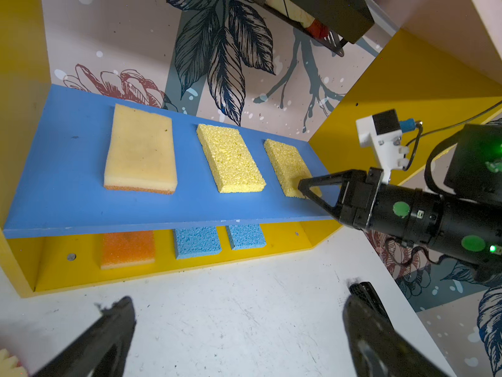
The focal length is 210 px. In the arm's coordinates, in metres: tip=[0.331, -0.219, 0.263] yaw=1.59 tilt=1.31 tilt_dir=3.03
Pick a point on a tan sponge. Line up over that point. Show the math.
Tan sponge: pixel (140, 150)
Going straight down, the gripper lands: below the picture
Offset right in the picture: about -0.082 m
Offset up in the picture: about 0.171 m
Picture right, in the arm's axes = (cos(yaw), sin(yaw)) = (cos(1.59), sin(1.59)) = (-0.019, 1.000)
Picture up, in the arm's axes = (-sin(yaw), cos(yaw)) = (-1.000, -0.019)
Move = offset right * picture right + offset up * picture up = -0.082 * (-0.019, 1.000) + 0.171 * (-1.000, -0.019) = (-0.169, -0.085) m
Goal = tip + move = (0.331, -0.219) + (-0.169, -0.085) = (0.162, -0.304) m
Length of the move = sqrt((-0.169)^2 + (-0.085)^2) = 0.189 m
Lined up to begin with (within 0.02 m)? 0.189 >= 0.02, so no
